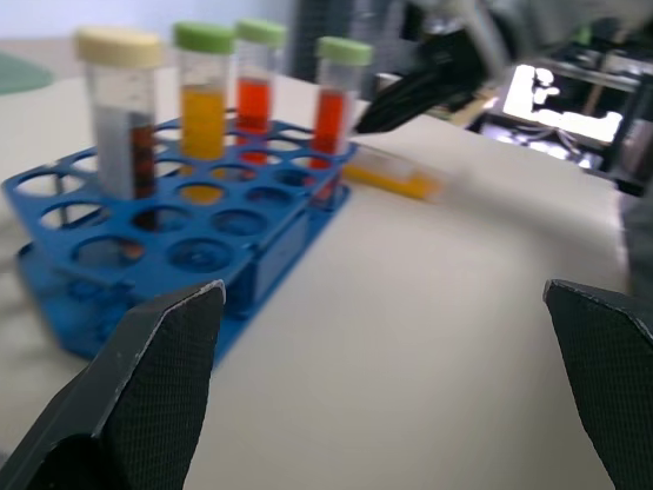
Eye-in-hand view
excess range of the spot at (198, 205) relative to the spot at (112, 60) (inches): 1.6
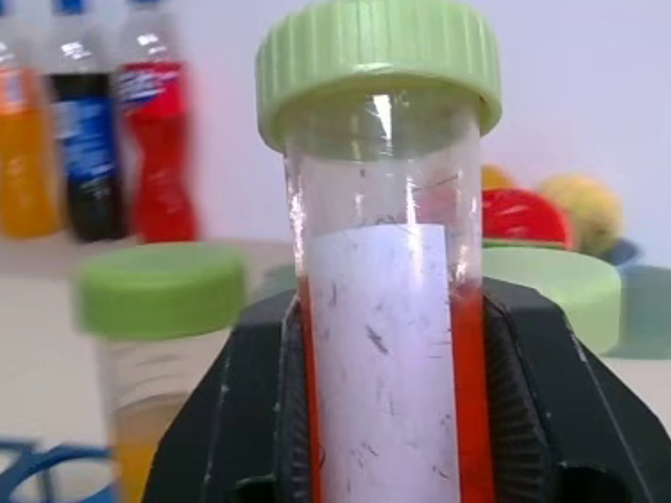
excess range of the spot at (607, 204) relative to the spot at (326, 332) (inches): 17.0
